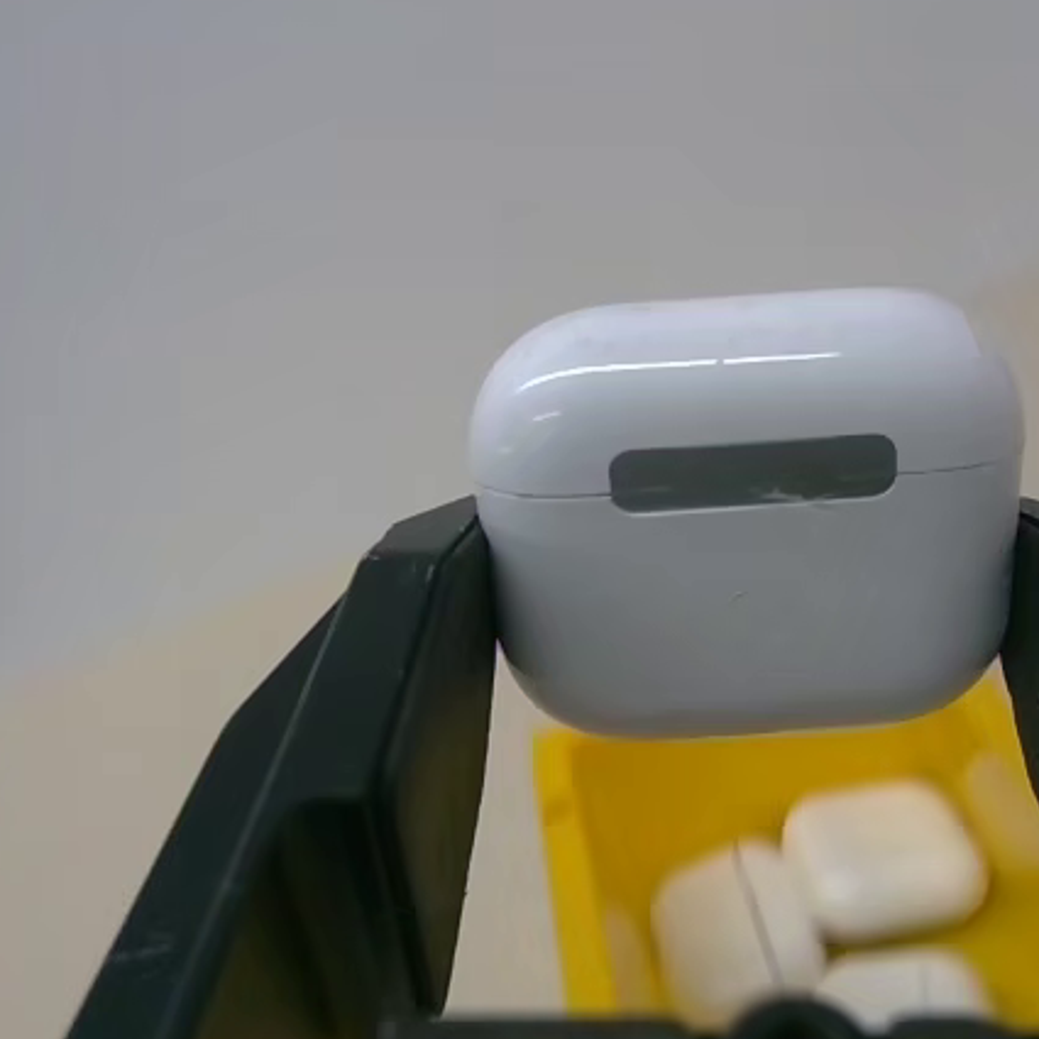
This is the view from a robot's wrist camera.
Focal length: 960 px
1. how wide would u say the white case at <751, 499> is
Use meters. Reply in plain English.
The breadth of the white case at <751, 499> is about 0.047 m.
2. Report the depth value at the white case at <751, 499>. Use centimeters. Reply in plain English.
Along the camera's viewing axis, the white case at <751, 499> is 8.4 cm out.
